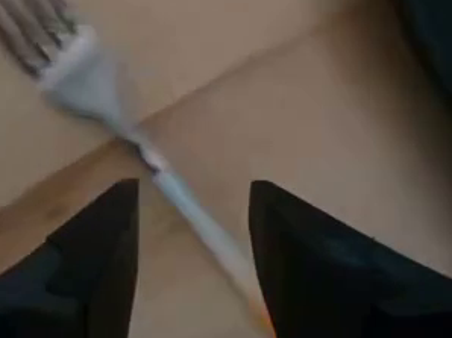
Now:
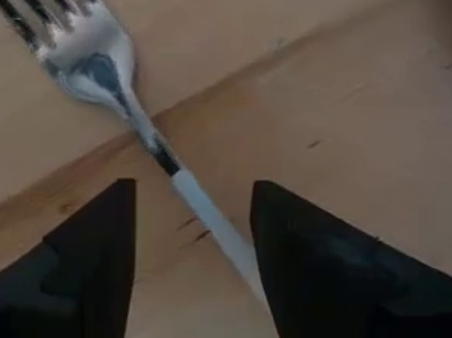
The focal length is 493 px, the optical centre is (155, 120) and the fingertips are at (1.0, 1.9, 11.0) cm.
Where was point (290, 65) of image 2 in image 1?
[233, 86]
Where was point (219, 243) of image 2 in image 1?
[201, 238]
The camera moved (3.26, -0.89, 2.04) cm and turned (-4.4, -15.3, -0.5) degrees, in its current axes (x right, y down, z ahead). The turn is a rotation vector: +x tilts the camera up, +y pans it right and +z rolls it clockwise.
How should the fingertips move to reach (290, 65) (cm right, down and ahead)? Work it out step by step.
Match in image 1: (233, 86)
Lens distortion: small
Without the rotation = (233, 86) rotated by (4.4, 15.3, 0.5) degrees = (379, 44)
Parallax in x = 379 - 290 = 89 px
Pixels from centre = 379 - 155 = 224 px
Depth = (focal length * move right - pixels from centre * move ahead) / parallax = (493 * 3.26 - 224 * 2.04) / 89 = (1607.18 - 456.96) / 89 = 1150.22 / 89 = 12.9 cm
Right of the camera = (x - centre x) * depth / focal length = (290 - 155) * 12.9 / 493 = 3.5 cm
Down from the camera = (y - centre y) * depth / focal length = (65 - 120) * 12.9 / 493 = -1.4 cm
From the fingertips = (right, down, depth) - fingertips = (3.5, -1.4, 12.9) - (1.0, 1.9, 11.0) = (2.5, -3.3, 1.9) cm
Between the fingers? no
